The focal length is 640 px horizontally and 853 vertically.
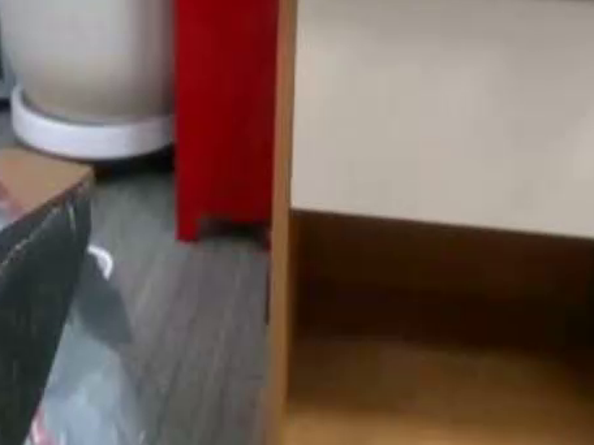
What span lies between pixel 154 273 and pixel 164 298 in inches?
2.18

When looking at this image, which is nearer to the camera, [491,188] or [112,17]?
[491,188]

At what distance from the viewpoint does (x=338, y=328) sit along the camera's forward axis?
2.509 feet

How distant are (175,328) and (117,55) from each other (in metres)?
0.398

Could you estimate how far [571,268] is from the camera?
0.816 m

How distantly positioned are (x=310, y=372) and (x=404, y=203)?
26.8 cm

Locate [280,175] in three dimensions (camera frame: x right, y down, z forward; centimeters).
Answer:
(-1.2, -2.7, 47.9)

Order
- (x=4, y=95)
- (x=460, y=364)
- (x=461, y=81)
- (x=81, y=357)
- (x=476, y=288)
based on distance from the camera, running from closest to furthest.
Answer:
(x=461, y=81), (x=81, y=357), (x=460, y=364), (x=476, y=288), (x=4, y=95)

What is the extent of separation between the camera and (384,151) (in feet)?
1.527

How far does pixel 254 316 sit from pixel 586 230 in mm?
513

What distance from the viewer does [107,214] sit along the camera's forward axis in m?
1.087

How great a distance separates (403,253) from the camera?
2.733ft

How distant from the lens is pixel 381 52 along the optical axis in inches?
17.31

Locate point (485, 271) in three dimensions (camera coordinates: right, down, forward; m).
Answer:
(0.244, 0.047, 0.829)

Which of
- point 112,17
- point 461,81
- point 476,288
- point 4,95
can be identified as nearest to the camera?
point 461,81

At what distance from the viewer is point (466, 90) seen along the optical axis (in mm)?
444

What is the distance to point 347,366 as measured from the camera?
71.6 cm

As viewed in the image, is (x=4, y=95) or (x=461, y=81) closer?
(x=461, y=81)

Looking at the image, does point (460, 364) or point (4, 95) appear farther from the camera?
point (4, 95)

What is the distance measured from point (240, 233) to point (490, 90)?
2.197 ft

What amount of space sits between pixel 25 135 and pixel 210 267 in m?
0.429

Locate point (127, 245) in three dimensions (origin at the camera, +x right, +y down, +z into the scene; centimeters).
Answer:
(-27.1, 2.7, 101.9)

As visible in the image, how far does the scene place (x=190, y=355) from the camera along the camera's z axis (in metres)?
0.828
